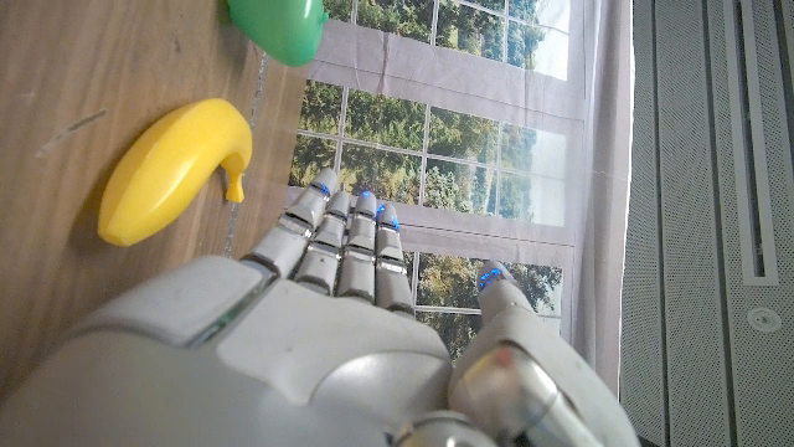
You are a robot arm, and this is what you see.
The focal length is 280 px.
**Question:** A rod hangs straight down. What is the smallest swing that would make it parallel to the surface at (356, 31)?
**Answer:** 2°.

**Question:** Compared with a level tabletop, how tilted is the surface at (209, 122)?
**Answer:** 41°.

